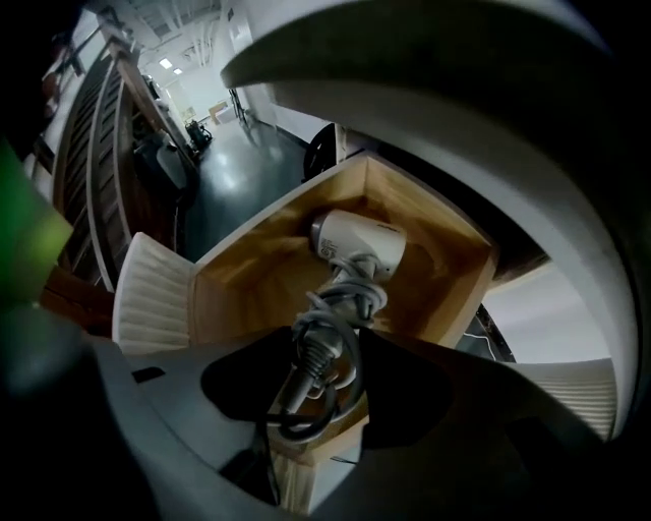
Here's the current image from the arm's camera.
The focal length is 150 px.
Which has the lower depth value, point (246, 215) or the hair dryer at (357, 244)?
hair dryer at (357, 244)
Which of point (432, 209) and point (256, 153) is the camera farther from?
point (256, 153)
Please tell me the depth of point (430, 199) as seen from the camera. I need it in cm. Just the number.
16.9
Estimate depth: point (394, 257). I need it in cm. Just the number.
17.2
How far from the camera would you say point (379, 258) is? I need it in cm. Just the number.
17.3
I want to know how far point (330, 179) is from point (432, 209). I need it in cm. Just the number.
14.0
